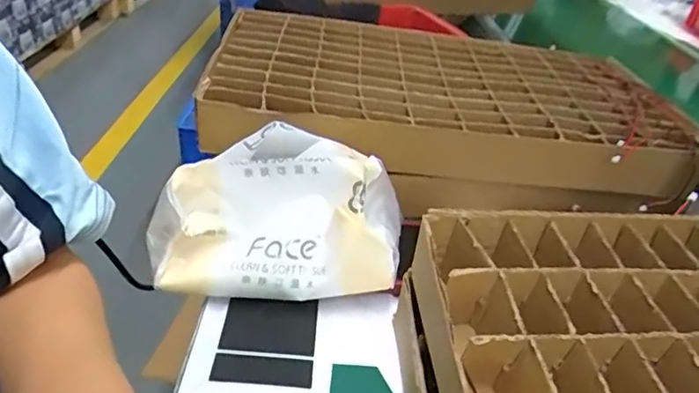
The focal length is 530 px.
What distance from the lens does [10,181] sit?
0.836ft

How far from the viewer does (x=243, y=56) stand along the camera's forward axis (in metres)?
0.480

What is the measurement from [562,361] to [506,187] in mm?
231

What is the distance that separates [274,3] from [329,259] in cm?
46.6

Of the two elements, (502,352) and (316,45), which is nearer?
(502,352)

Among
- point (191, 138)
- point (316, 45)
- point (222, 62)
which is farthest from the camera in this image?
point (191, 138)

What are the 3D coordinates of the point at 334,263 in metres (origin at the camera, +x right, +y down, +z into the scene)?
(-0.010, 0.043, 0.344)

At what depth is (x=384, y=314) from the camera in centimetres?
37.3

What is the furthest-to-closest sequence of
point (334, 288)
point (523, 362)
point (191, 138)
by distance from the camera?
point (191, 138)
point (334, 288)
point (523, 362)

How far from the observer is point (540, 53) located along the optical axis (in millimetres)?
627

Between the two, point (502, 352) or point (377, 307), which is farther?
point (377, 307)

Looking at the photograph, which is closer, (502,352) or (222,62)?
(502,352)

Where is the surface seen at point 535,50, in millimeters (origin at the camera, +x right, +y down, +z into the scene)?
(217, -170, 621)

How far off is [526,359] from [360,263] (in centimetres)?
12.7

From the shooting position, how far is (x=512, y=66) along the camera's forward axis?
0.578 metres

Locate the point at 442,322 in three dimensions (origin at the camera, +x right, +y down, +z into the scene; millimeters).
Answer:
(43, 59, 248)

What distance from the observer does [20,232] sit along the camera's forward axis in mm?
265

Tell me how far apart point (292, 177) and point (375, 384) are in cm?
14.0

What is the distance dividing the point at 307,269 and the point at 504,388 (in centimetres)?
15.0

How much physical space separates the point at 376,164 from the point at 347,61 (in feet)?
0.562

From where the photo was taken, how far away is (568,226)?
326mm

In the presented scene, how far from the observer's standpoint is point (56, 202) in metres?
0.270

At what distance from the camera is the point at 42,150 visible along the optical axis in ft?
0.886
